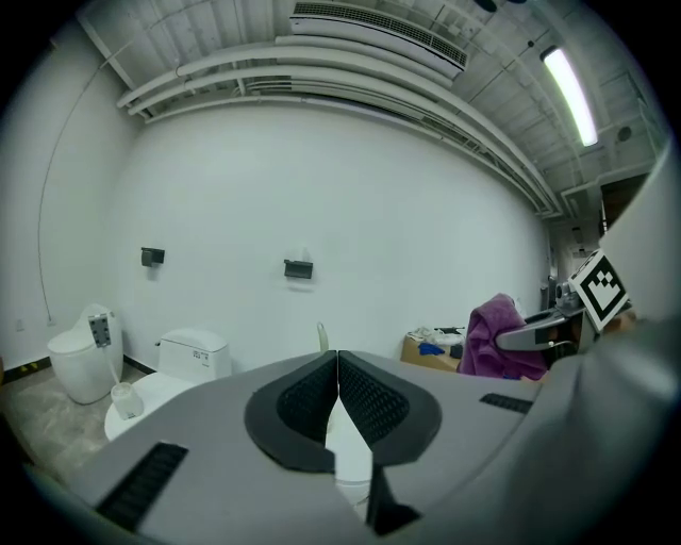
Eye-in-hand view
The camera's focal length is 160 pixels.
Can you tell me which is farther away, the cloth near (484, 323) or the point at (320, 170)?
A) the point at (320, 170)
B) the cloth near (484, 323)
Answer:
A
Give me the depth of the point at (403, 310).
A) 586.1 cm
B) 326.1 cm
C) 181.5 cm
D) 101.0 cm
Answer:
D
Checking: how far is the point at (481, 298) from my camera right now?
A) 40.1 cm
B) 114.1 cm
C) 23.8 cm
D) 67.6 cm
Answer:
B
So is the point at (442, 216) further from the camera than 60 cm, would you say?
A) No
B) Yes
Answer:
B
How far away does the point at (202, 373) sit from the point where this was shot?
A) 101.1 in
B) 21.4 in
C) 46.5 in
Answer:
B
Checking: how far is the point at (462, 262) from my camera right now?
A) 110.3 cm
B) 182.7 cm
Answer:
A
